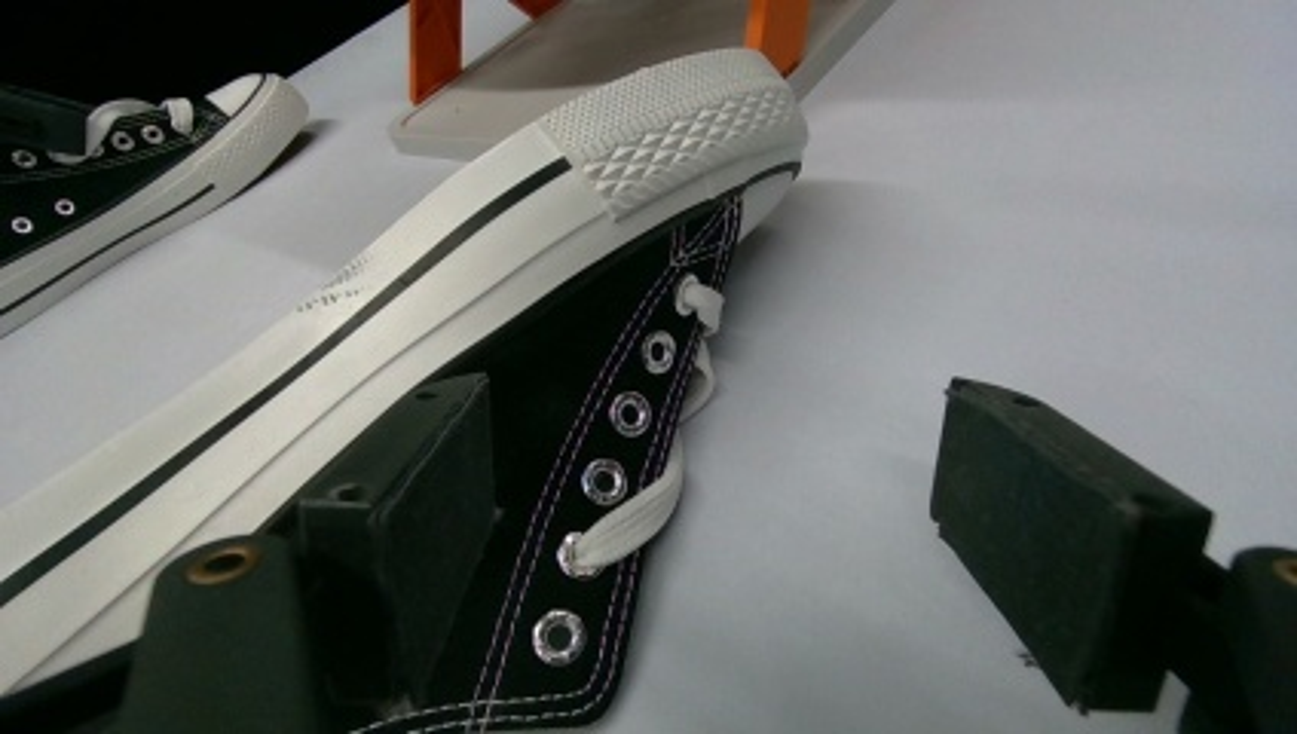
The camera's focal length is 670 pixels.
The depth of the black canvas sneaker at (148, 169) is 391 mm.
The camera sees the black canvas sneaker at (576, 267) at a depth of 135 mm.
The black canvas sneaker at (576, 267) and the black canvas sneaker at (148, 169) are 393 mm apart.
